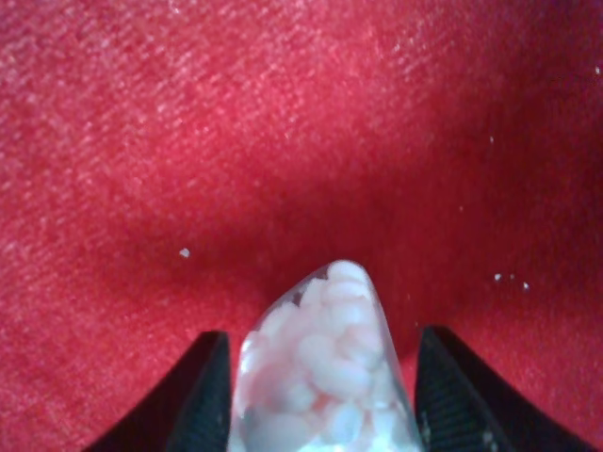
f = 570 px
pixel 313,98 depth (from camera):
126 mm
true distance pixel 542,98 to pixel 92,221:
106 mm
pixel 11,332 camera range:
137 mm
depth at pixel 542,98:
133 mm
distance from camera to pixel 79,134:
122 mm
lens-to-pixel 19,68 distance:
116 mm
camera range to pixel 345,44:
122 mm
